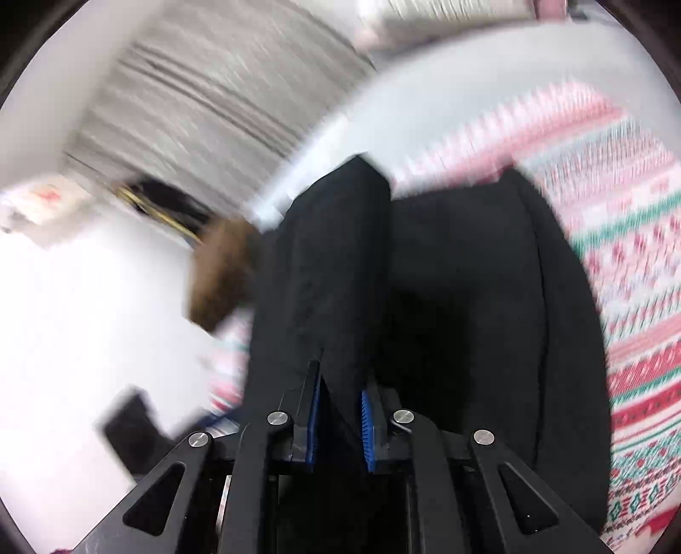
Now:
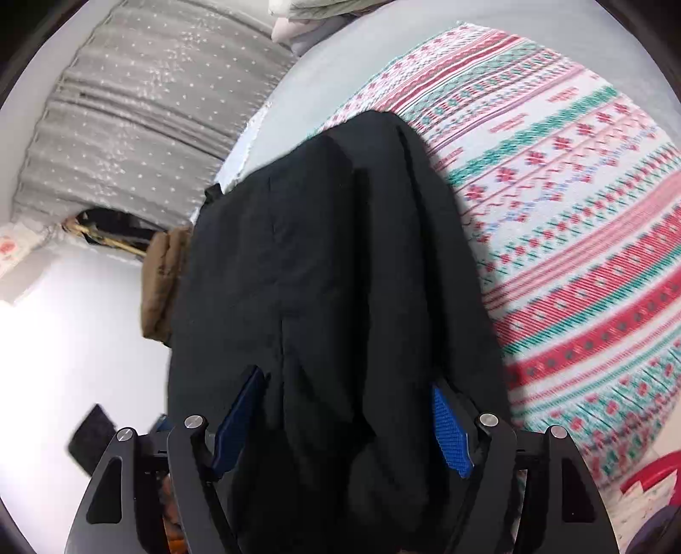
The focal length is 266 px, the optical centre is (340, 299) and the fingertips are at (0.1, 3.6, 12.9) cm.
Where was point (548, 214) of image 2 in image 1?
[645, 297]
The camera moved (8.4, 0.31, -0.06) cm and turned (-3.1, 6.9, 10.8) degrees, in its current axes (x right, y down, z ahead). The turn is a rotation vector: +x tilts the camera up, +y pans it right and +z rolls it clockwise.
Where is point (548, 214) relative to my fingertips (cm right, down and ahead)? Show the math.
In image 1: (645, 297)
Lens distortion: too large to triangulate
Depth by eye ~ 11.8 cm
Right of the camera ~ 12.6 cm
Down from the camera ~ -5.1 cm
Offset = (right, down, depth) - fingertips = (12.6, -5.1, 11.8) - (0.1, 3.6, 12.9) = (12.5, -8.7, -1.1) cm
Between the fingers? no
